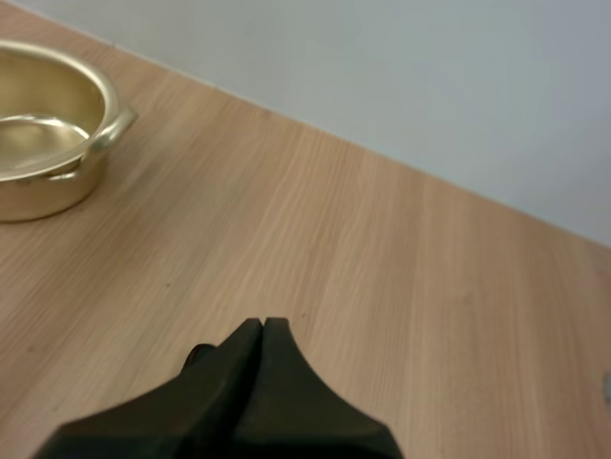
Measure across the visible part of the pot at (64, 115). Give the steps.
True span ≈ 13.2 cm
Opposite edges: (68, 54), (68, 207)
Span in the image = 207 - 54 = 153 px
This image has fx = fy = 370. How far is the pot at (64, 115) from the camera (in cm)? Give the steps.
Distance from the camera = focal length · true span / span in the image = 370 · 13.2 / 153 = 31.9 cm
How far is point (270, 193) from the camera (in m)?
0.38
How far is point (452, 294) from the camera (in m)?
0.36
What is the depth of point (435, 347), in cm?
32.4
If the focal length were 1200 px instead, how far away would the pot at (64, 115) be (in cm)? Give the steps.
Distance from the camera = focal length · true span / span in the image = 1200 · 13.2 / 153 = 103.5 cm
